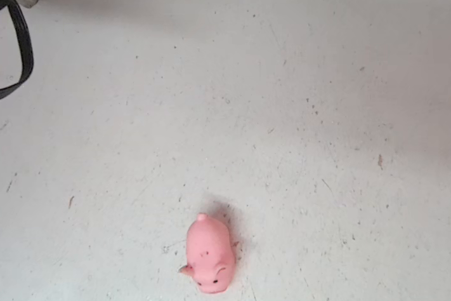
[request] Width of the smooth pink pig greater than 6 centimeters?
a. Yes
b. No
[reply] b
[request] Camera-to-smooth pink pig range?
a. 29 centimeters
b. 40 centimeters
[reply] a
